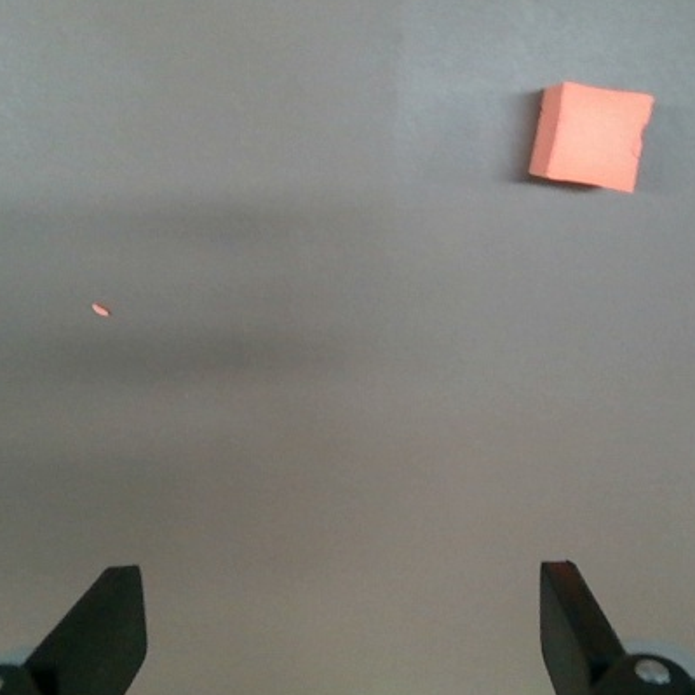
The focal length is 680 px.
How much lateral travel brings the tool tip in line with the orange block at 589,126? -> 149 millimetres to the right
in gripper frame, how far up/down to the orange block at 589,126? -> 161 millimetres up
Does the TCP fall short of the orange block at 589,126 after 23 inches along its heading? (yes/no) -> no
